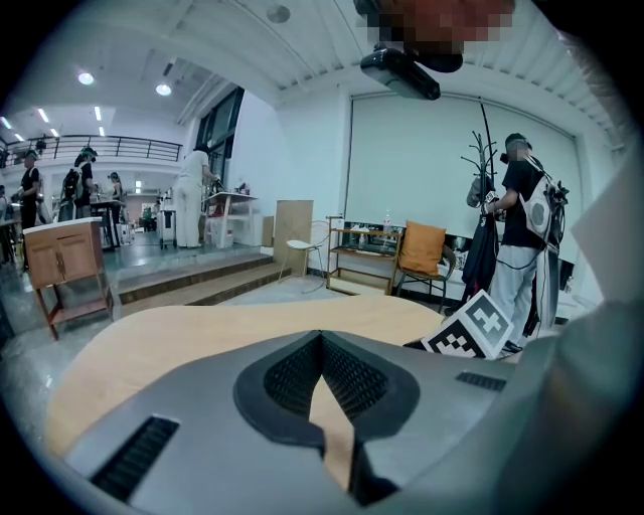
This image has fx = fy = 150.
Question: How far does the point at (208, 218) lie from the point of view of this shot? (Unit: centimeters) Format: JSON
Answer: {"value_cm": 222.9}

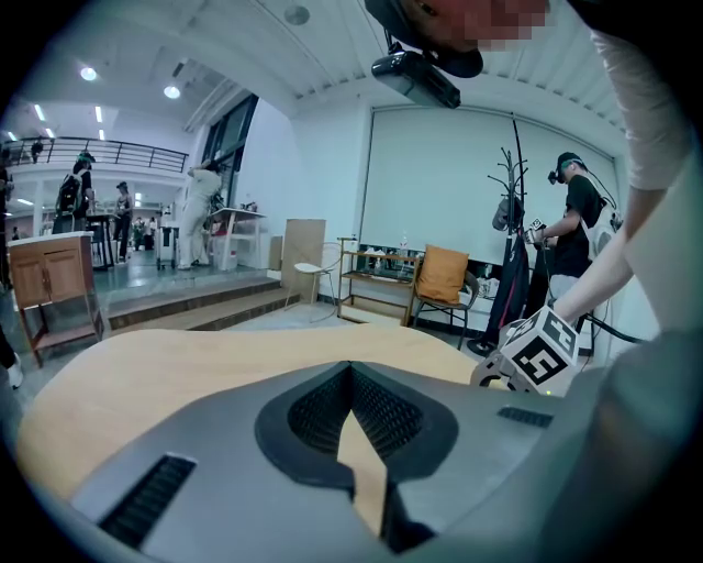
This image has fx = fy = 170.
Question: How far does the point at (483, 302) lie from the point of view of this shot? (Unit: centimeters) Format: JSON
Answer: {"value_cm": 133.5}

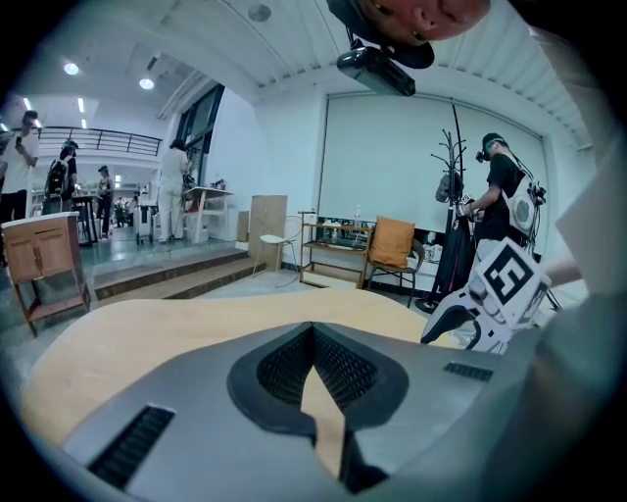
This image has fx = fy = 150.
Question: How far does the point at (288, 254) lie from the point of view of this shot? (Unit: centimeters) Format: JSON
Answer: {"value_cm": 196.3}

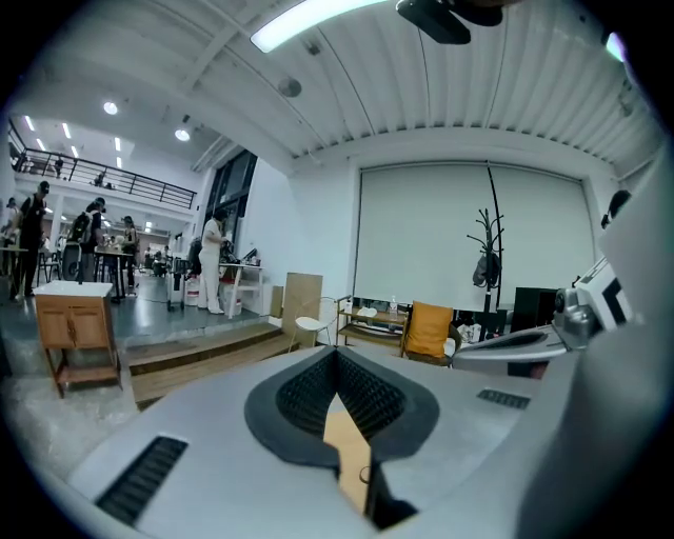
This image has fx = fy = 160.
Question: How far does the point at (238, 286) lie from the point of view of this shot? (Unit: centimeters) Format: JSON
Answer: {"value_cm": 192.6}

